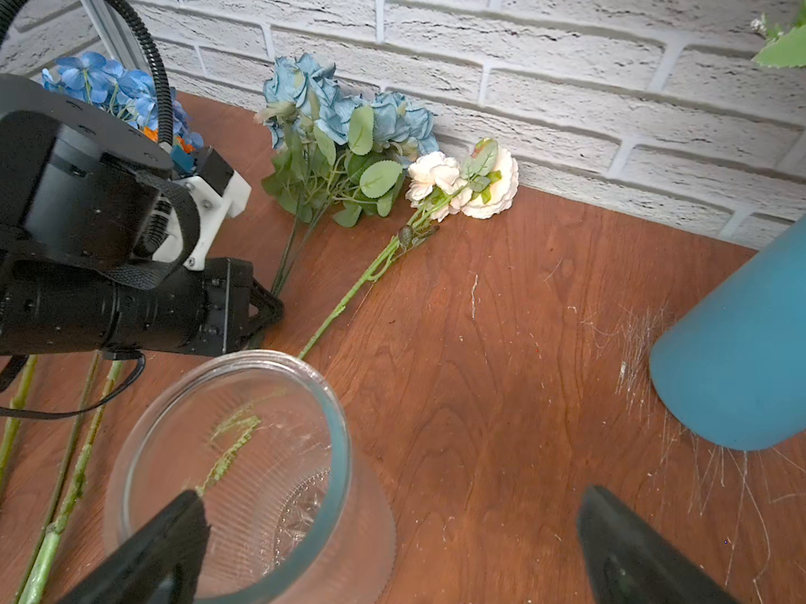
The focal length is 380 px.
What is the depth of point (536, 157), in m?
0.481
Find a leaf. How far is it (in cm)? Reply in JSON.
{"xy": [385, 171], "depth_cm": 39.0}
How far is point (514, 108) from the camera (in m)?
0.454
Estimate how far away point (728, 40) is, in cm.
33.6
